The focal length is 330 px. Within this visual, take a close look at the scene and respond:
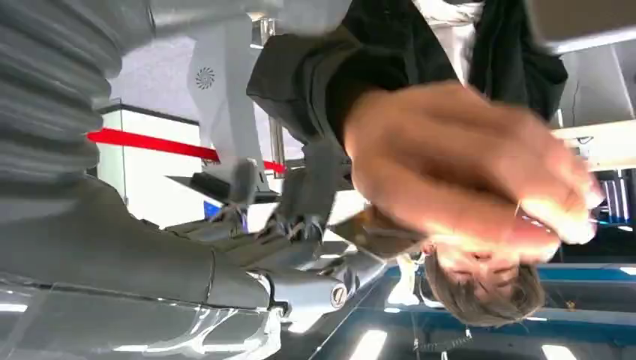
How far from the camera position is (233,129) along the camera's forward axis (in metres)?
1.27
